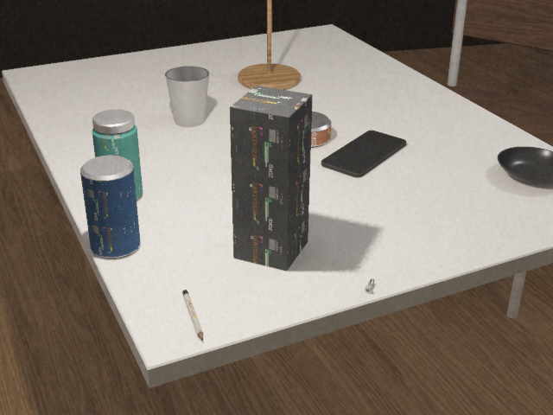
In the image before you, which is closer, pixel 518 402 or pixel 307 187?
pixel 307 187

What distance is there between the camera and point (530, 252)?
1033 millimetres

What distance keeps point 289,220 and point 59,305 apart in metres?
1.343

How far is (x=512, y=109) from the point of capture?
2164 mm

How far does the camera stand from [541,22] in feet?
6.908

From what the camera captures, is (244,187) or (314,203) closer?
(244,187)

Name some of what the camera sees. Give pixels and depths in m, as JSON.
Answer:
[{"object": "phone", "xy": [364, 153], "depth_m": 1.271}, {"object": "box", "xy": [270, 175], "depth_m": 0.932}]

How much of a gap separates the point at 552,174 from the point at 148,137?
2.199ft

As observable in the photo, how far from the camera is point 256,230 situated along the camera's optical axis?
0.980 metres

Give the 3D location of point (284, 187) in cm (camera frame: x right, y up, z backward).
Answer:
(1.0, 2.4, -93.2)

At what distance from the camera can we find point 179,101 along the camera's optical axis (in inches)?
53.06

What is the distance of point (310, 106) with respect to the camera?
94.7 cm

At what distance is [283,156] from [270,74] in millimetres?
689

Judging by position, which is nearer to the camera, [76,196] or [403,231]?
[403,231]

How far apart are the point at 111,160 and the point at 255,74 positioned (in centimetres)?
63.6

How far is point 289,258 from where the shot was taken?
3.241 feet

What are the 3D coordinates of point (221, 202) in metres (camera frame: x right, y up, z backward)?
(-0.081, 0.007, -1.144)

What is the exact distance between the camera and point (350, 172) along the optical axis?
3.987 feet
